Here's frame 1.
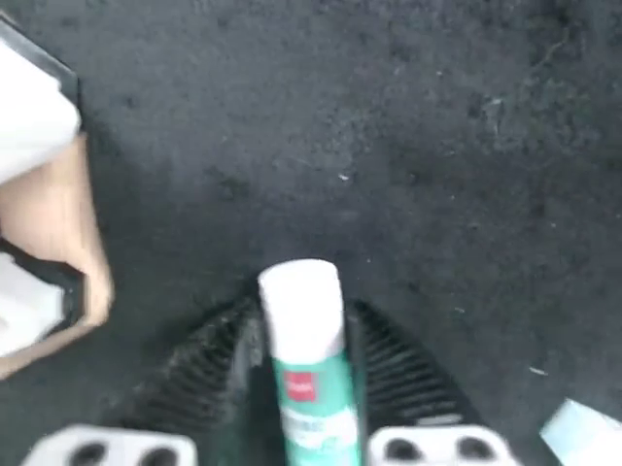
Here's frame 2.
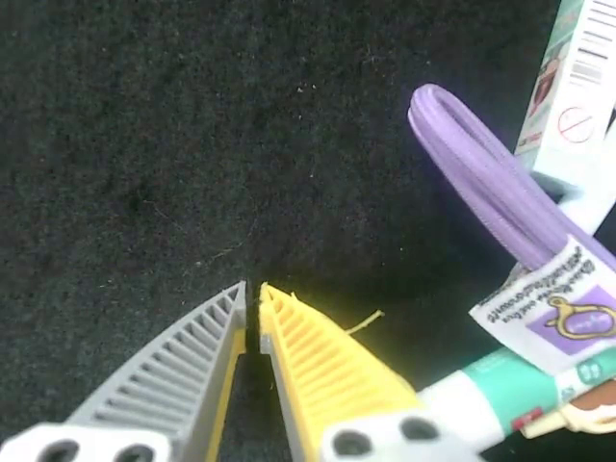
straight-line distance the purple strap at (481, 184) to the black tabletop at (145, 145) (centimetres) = 10.2
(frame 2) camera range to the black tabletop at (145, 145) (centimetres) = 14.3
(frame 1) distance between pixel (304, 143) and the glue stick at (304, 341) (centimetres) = 5.3
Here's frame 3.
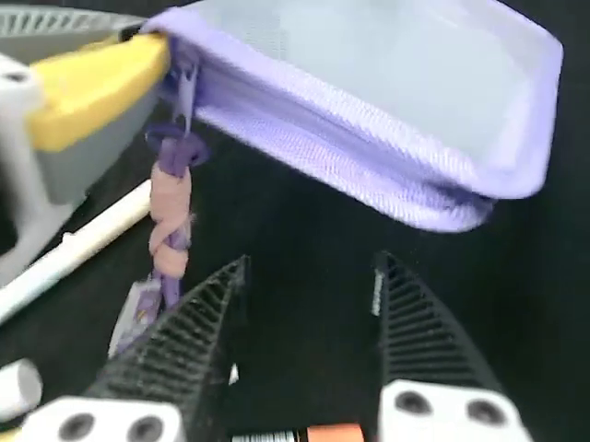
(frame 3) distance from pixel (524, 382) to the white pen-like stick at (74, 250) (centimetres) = 23.5
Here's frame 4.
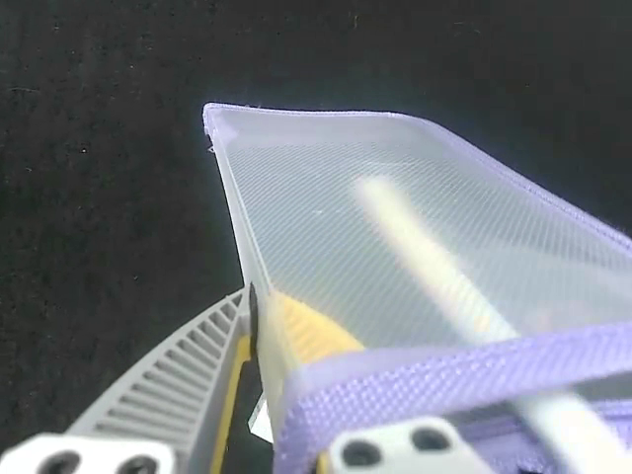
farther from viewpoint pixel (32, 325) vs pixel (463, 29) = pixel (463, 29)
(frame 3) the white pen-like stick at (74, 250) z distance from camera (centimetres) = 21.3
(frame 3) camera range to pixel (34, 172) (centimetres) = 8.7
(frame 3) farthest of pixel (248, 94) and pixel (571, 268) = pixel (571, 268)
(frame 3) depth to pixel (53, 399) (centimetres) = 20.0
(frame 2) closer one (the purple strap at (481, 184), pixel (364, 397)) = pixel (364, 397)
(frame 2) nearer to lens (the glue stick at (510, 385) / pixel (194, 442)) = pixel (194, 442)
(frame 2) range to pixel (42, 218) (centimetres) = 14.4
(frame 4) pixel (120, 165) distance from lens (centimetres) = 25.1
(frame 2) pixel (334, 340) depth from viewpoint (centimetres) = 10.0
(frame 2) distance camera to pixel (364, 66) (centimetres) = 14.0
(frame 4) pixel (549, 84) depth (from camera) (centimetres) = 30.0
